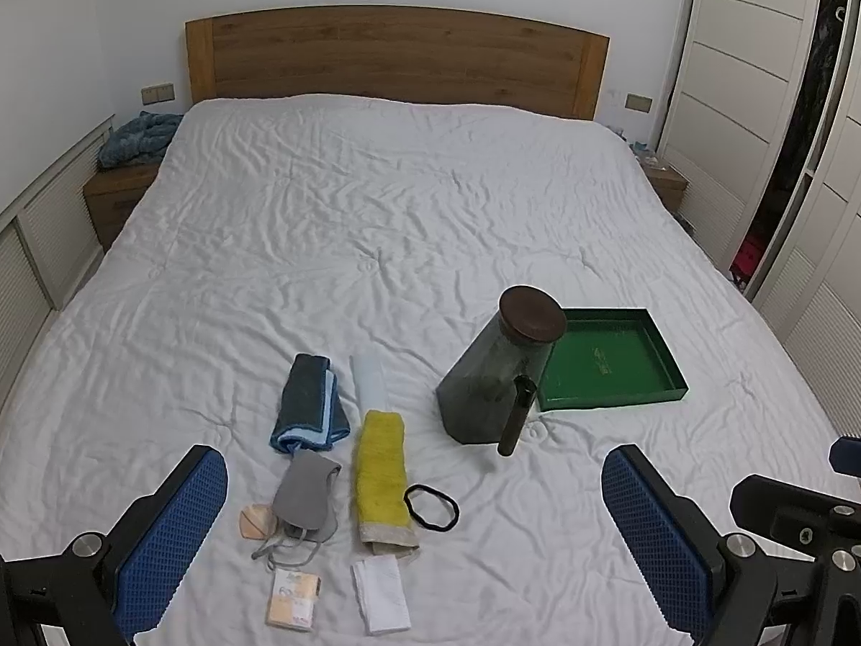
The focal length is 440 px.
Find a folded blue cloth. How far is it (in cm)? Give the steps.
Position in the image: (309, 407)
Opposite edges: (281, 399), (346, 416)
Size in the image = √((346 - 281)² + (416 - 399)²) = 67 px
Actual size ≈ 9.5 cm
Depth = focal length · actual size / size in the image = 440 · 9.5 / 67 = 62.4 cm
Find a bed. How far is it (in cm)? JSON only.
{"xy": [409, 212], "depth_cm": 104.5}
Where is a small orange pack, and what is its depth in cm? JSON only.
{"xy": [294, 603], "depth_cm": 40.8}
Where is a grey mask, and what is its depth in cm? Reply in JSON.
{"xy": [304, 490], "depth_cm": 49.6}
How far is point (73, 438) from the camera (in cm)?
51.6
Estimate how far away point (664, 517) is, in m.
0.076
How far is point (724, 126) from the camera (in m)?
1.443
